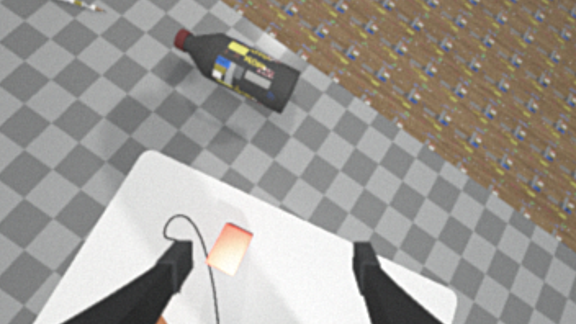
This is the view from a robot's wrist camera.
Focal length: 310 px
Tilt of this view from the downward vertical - 12 degrees
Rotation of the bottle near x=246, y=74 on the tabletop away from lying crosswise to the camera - 25 degrees
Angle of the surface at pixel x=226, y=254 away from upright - 90 degrees
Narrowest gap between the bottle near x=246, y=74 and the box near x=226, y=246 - 6 in
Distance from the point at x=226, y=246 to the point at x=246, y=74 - 9 in
